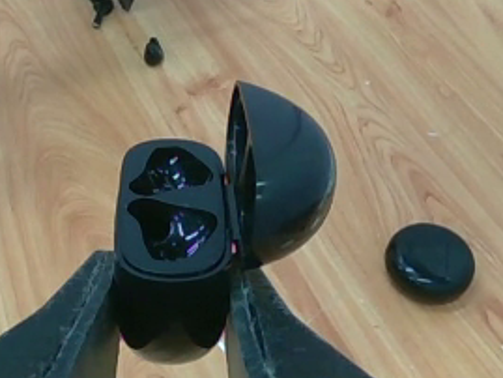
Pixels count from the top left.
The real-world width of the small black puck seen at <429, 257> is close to 5 centimeters.
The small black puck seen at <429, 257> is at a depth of 40 centimeters.
